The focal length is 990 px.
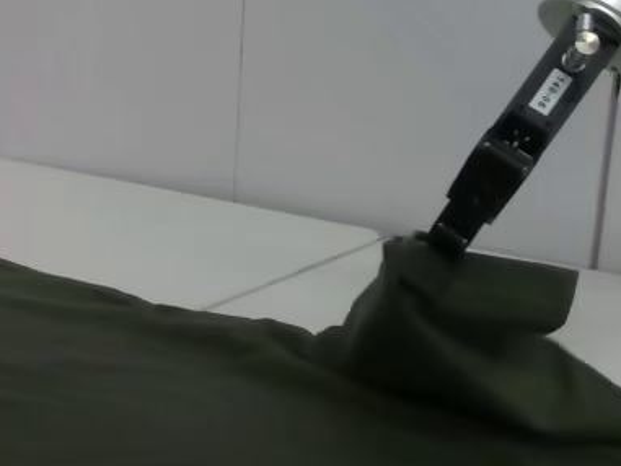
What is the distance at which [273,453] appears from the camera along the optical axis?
1.561 feet

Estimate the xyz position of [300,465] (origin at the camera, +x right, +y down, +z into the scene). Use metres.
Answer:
(-0.005, 0.107, 0.466)

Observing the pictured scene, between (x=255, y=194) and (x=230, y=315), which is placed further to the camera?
(x=255, y=194)

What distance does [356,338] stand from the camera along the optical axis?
1.786ft

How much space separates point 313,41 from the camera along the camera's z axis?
3.100ft

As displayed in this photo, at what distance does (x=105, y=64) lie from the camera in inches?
42.18

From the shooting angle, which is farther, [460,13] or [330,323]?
[460,13]

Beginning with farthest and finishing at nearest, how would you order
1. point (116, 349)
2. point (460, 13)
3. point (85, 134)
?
point (85, 134) → point (460, 13) → point (116, 349)

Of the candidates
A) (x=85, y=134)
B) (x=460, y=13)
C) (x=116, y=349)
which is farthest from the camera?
(x=85, y=134)

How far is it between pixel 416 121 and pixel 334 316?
0.282 metres

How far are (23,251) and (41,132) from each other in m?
0.376

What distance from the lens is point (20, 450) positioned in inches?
18.25

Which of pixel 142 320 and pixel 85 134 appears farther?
pixel 85 134

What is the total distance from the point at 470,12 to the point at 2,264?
0.447 m

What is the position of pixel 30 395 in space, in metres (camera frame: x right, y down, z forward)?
(-0.149, 0.087, 0.525)

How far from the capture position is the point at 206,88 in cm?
101.5

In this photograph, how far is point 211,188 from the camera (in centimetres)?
103.7

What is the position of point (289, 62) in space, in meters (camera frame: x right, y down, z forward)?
(-0.020, -0.166, 0.962)

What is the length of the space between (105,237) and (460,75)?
0.343 meters

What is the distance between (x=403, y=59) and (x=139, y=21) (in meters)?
0.304

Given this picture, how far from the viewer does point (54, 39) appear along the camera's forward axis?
109.6 cm

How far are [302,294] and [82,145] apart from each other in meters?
0.473

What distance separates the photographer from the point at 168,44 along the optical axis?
1.026m
